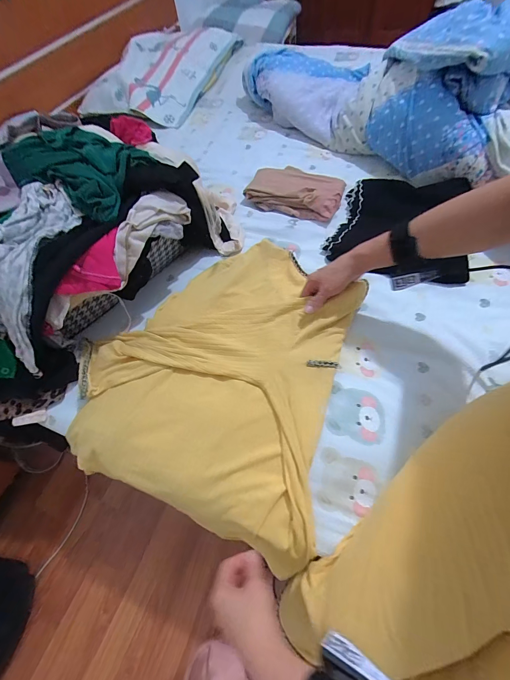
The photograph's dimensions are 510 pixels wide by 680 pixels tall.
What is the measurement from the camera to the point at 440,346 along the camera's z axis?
54.4 cm

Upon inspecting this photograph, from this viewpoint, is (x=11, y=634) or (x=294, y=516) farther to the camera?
(x=11, y=634)

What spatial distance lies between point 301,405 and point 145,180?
0.50 metres

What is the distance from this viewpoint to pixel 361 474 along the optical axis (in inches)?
18.14

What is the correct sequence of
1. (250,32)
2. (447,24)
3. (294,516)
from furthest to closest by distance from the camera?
(250,32) > (447,24) > (294,516)

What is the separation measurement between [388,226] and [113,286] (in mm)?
620

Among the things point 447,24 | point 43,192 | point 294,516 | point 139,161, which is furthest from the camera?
point 447,24

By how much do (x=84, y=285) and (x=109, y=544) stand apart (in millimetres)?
764

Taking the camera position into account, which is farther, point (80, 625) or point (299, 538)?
point (80, 625)

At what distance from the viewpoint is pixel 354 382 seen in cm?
52.3

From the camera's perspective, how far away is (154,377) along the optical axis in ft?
1.80

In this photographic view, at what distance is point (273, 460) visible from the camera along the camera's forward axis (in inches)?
18.58

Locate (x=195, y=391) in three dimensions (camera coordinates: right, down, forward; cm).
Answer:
(-10.6, 9.2, 52.8)

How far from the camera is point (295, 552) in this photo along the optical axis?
453 mm

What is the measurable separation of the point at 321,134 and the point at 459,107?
410 mm

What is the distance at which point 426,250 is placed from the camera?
0.44 metres

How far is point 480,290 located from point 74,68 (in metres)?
1.73

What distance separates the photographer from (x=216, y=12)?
66.70 inches

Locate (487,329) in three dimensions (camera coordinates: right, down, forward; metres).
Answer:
(0.428, -0.019, 0.548)

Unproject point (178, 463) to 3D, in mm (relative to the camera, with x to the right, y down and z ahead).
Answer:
(-126, 202, 488)

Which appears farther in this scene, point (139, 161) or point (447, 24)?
point (447, 24)

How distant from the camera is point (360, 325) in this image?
573mm

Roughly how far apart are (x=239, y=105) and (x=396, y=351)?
3.780 feet
